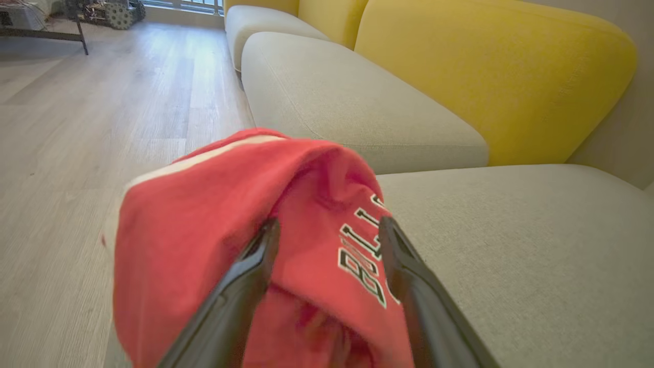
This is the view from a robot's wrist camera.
Between point (122, 69) and point (416, 94), the object deeper in the scene is point (122, 69).
Of point (334, 14) and point (87, 127), the one with the larger depth is point (334, 14).
The distance separating point (122, 69) and point (416, 94) is roughly 1.7 m.
